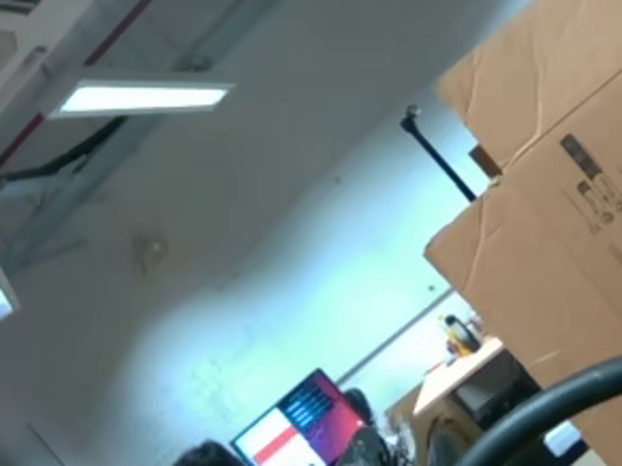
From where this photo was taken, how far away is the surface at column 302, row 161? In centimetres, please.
Approximately 370.0 cm.

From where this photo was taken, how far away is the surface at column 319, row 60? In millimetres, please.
Somewhere near 3611 mm.

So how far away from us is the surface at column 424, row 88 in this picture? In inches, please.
About 136.9 in from the camera.

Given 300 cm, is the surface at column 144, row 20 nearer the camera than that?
No.

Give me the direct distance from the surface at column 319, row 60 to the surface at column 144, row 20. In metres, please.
I get 0.884 m.

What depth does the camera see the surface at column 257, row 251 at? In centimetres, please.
Estimated at 382.9 cm.

